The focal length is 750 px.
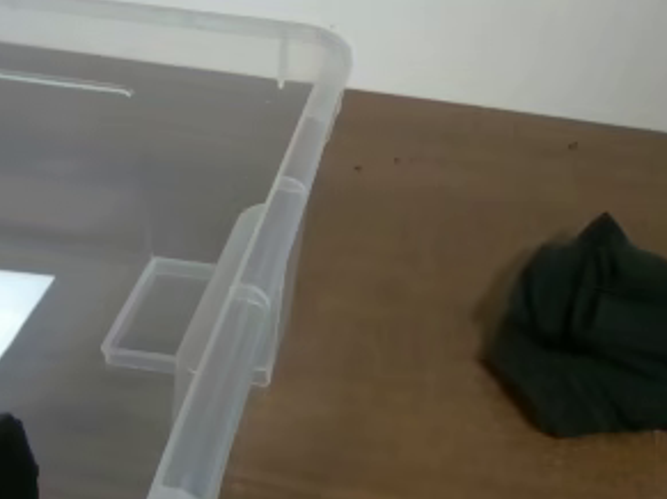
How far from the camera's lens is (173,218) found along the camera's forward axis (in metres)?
0.381

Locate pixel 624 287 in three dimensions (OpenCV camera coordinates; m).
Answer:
(0.140, 0.018, 0.351)

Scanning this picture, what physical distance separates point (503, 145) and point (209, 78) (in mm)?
290

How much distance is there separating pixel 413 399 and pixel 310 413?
47mm

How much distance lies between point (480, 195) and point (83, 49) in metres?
0.268

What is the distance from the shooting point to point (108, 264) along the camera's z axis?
39.3 centimetres

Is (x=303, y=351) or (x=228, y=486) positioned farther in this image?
(x=303, y=351)

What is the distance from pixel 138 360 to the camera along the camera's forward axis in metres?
0.340

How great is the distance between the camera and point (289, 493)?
29.4 centimetres

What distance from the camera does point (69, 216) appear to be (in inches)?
15.26

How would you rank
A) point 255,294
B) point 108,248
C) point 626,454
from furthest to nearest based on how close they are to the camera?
point 108,248, point 626,454, point 255,294

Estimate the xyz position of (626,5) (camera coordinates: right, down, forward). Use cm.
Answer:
(23.0, -19.1, 55.3)

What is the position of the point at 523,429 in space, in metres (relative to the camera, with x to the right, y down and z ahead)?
(0.084, 0.078, 0.328)

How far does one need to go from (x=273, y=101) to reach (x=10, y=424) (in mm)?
261

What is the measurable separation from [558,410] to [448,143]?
274 millimetres

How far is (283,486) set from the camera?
29.7cm

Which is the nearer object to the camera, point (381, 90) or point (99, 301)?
point (99, 301)

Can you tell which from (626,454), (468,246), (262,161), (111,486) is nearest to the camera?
(111,486)

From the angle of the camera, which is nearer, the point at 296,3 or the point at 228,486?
the point at 228,486

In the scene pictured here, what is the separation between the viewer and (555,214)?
1.577 feet

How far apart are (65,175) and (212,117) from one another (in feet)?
0.276

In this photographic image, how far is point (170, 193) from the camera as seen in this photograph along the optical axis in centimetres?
37.4

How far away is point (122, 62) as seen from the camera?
13.35 inches
